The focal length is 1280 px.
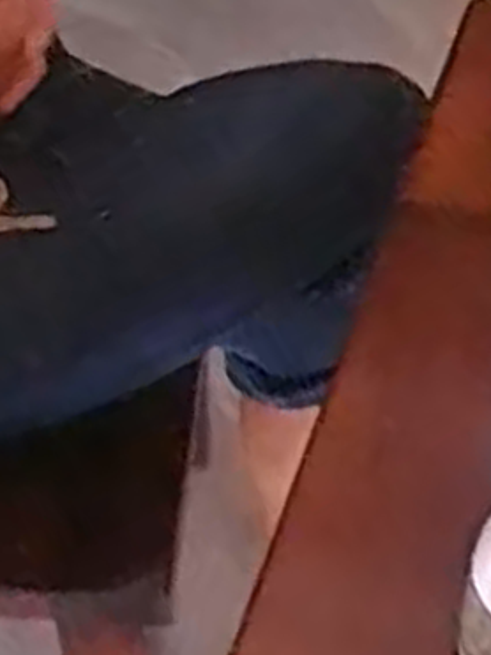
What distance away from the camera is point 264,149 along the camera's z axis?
0.83m

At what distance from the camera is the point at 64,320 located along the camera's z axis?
0.83 metres

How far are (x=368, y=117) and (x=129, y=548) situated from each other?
1.102ft

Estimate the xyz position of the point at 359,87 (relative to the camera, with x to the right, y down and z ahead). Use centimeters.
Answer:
(7.4, -15.6, 83.1)

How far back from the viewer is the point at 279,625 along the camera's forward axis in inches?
18.86

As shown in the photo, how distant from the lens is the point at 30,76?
0.81 meters

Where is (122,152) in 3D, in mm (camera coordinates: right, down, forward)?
(-79, -113, 819)

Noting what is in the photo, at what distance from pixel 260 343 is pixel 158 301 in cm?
8.8

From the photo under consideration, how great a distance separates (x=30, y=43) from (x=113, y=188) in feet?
0.35

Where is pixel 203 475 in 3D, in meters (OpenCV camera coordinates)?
(-0.030, 0.102, 0.912)

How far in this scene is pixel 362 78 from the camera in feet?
2.73

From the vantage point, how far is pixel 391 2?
219.7 centimetres

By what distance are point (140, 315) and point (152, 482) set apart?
12.7cm

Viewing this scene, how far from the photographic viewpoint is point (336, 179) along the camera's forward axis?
0.84m

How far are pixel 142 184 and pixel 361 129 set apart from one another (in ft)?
0.48

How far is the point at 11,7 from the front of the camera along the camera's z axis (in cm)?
79.0

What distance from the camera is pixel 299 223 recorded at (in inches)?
33.50
